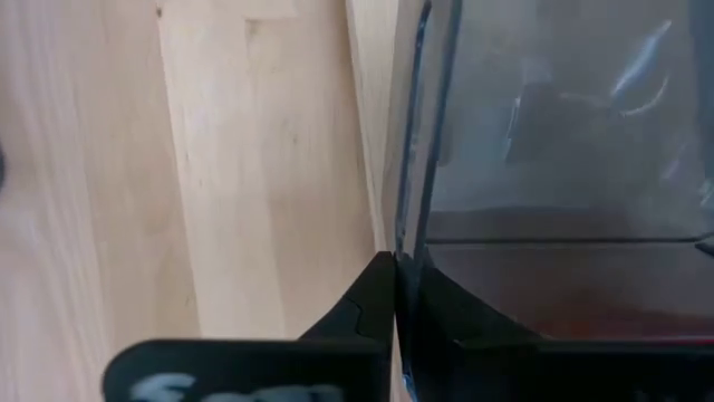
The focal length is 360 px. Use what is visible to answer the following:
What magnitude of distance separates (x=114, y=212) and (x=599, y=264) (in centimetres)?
25.9

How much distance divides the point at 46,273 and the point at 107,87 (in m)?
0.103

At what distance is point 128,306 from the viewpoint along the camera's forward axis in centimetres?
19.5

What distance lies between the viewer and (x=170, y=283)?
0.199 meters

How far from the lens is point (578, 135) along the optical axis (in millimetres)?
192

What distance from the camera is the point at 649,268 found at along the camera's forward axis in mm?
188

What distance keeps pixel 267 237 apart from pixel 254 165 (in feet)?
0.136

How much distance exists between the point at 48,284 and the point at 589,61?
0.308 meters

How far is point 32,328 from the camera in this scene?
188mm

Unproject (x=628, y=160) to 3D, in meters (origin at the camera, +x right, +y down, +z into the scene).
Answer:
(0.148, -0.024, 0.196)

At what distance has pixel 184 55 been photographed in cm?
20.0

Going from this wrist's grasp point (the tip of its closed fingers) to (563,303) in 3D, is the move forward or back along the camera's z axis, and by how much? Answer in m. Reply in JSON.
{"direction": "forward", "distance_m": 0.057}

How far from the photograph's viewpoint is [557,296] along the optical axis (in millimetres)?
168

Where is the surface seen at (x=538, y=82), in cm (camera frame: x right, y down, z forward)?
(9.3, -6.3, 18.6)

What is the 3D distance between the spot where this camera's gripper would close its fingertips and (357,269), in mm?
110

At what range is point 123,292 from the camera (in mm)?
195

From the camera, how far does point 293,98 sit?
0.210 metres

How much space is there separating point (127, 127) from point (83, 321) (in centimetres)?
10.6

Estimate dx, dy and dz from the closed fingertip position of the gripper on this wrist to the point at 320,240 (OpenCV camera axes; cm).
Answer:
(-3.3, 0.3, 10.4)

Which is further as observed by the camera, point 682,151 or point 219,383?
point 682,151

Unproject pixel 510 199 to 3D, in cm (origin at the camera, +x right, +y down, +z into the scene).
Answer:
(8.0, -0.2, 19.2)

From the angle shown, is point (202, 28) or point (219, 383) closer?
point (219, 383)

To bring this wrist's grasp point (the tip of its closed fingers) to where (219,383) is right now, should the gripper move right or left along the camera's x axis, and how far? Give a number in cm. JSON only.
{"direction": "left", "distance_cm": 2.4}

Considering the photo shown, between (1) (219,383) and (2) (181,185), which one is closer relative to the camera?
(1) (219,383)

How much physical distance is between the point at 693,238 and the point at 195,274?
0.283m
